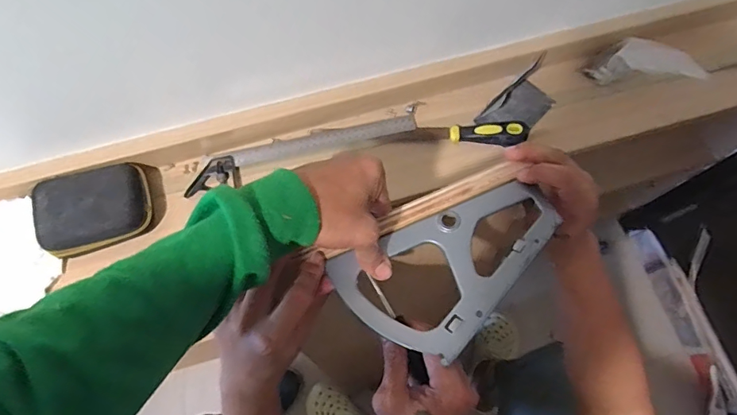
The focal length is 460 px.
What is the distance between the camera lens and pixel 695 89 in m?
0.682

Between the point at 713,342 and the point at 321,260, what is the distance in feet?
4.085

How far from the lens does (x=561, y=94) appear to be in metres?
0.681

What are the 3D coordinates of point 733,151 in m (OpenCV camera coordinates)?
(0.775, -0.119, 0.974)

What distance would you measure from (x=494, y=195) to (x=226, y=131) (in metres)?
0.374

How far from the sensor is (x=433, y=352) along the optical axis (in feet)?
1.279

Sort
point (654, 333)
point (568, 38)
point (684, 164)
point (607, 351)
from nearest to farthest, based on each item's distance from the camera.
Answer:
point (607, 351)
point (568, 38)
point (684, 164)
point (654, 333)

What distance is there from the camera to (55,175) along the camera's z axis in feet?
1.980

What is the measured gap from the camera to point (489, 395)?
1.098 m

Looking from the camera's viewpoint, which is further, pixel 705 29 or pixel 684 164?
pixel 684 164

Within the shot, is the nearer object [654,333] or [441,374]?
[441,374]

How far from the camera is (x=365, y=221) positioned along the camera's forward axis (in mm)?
360

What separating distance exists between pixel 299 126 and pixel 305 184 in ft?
1.091

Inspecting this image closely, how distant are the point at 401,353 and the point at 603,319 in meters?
0.288

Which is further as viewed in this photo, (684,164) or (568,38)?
(684,164)

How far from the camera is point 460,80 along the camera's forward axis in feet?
2.231

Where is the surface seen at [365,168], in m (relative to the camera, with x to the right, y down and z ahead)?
(-0.002, -0.032, 0.376)

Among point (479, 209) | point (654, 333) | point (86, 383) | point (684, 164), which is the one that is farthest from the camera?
point (654, 333)

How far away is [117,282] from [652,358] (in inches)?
60.66

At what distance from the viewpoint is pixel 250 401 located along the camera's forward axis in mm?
436

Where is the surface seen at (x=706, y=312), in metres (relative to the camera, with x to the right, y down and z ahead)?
(0.881, 0.274, 1.197)

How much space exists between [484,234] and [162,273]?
0.404 m

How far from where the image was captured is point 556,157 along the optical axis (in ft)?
1.480
